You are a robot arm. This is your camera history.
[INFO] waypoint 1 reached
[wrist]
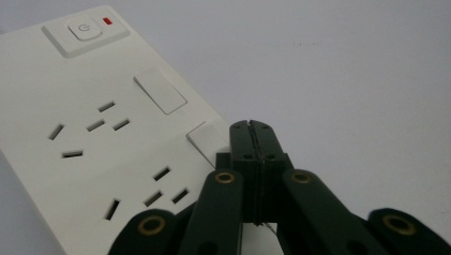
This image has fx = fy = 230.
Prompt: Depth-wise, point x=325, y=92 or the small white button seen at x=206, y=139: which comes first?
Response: Going with the small white button seen at x=206, y=139.

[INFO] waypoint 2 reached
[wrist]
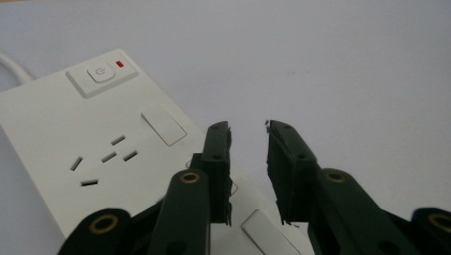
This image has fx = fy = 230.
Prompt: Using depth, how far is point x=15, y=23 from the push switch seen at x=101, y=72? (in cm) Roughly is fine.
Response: Roughly 13 cm.

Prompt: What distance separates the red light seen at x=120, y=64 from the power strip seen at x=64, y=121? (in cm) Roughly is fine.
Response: I'd say 5 cm.

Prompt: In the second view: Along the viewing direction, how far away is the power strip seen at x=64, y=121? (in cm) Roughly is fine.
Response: 13 cm, roughly.

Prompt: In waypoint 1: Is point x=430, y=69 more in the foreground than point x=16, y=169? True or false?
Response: False

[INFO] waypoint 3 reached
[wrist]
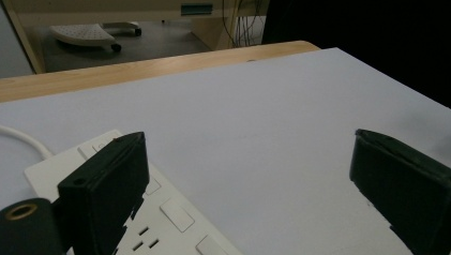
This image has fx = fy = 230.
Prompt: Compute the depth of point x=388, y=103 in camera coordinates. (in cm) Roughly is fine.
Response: Depth: 43 cm.

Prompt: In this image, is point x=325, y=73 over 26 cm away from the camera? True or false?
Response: True

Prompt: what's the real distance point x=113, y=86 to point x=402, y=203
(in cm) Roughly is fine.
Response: roughly 36 cm

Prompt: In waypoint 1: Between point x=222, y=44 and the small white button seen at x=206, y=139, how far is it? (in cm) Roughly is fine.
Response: ~10 cm

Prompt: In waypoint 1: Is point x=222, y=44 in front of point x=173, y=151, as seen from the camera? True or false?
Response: False

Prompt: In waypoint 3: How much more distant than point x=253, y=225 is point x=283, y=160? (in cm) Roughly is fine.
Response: That's about 7 cm.

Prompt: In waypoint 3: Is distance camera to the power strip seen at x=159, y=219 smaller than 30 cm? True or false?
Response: True

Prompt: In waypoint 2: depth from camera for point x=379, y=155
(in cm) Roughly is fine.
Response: About 19 cm.

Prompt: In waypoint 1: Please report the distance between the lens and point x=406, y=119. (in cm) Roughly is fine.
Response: Roughly 19 cm from the viewpoint.

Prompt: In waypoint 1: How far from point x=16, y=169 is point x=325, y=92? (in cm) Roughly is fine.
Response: approx 19 cm

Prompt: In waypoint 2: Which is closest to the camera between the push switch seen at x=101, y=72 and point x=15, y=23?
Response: Pretty sure it's the push switch seen at x=101, y=72.

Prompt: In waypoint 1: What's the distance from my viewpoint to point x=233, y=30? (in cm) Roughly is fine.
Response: Around 20 cm.

